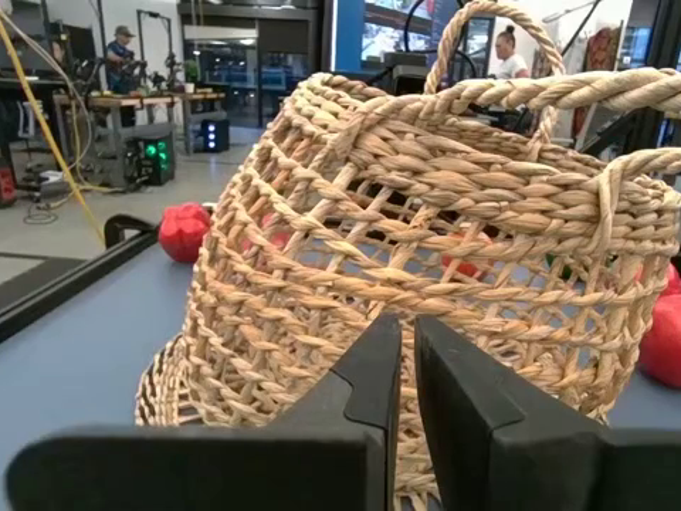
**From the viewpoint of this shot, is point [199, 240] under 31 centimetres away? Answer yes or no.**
No.

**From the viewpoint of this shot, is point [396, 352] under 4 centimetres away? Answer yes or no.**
No.

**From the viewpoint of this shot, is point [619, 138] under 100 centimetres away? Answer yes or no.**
Yes.

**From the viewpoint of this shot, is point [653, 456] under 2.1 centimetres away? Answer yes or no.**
No.

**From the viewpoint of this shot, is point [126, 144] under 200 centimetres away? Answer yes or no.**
No.

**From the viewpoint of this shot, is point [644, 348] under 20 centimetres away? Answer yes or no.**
No.

